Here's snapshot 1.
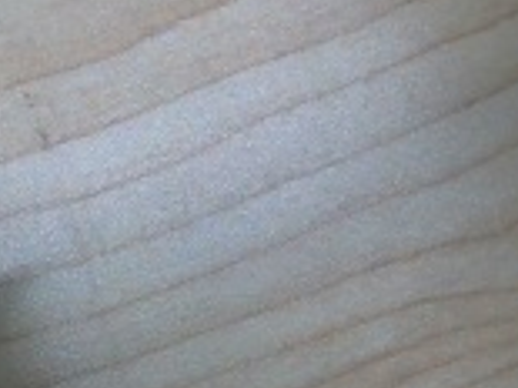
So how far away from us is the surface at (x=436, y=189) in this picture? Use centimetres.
10.9

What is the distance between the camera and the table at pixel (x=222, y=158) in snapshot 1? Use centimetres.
11.1

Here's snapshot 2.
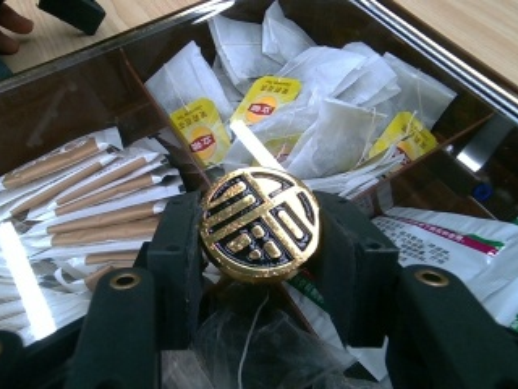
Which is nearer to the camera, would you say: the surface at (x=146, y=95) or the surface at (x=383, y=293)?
surface at (x=383, y=293)

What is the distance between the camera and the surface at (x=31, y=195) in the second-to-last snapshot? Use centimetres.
10.7

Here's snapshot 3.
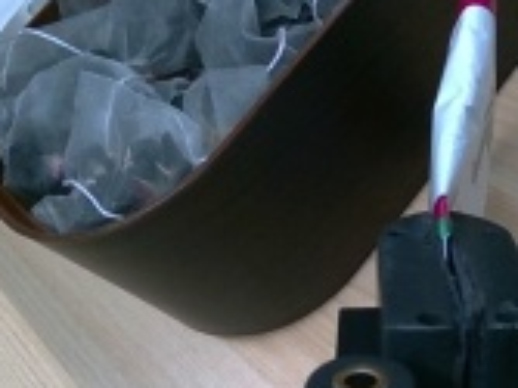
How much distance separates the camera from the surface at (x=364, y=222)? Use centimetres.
17.2

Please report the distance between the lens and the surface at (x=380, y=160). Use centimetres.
16.5

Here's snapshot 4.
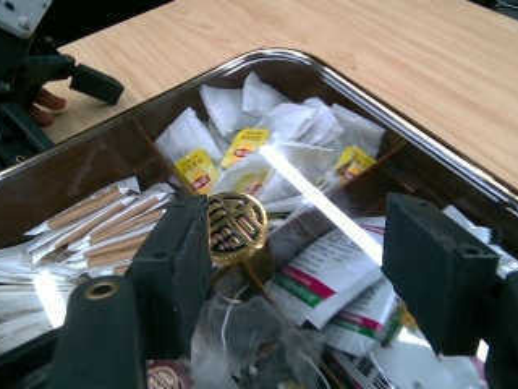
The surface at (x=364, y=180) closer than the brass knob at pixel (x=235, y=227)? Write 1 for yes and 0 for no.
0

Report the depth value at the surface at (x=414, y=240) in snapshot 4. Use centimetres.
8.5

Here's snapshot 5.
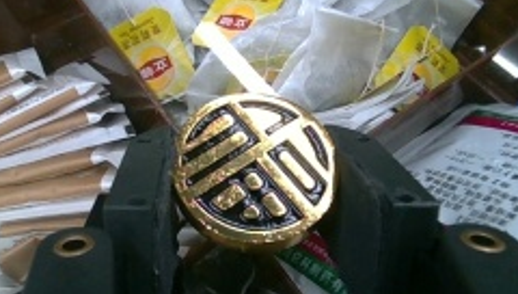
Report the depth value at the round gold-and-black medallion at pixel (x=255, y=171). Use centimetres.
8.6

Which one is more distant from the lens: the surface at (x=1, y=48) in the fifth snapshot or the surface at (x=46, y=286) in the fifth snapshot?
surface at (x=1, y=48) in the fifth snapshot

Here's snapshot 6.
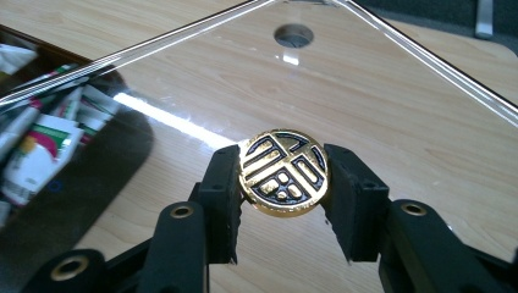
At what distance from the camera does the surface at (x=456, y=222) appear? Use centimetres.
20.6

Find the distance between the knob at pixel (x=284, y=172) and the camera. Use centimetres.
9.3

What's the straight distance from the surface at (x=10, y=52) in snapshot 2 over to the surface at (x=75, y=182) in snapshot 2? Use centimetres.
16.0

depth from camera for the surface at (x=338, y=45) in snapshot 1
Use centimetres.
11.9

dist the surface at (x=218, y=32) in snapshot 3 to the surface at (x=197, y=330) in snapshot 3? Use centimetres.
8.0

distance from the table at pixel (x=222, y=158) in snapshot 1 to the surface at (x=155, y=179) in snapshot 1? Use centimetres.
1.0

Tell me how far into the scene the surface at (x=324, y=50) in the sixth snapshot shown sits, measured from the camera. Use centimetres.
31.6

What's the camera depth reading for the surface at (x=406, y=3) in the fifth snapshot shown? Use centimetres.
17.9

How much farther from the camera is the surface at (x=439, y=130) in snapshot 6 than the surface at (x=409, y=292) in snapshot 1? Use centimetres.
15.0

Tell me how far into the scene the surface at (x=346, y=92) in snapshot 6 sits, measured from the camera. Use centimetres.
28.0

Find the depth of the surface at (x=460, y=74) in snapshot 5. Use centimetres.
15.2

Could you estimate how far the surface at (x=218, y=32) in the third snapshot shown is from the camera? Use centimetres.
18.0

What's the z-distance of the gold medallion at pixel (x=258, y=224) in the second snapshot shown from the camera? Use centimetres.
9.1

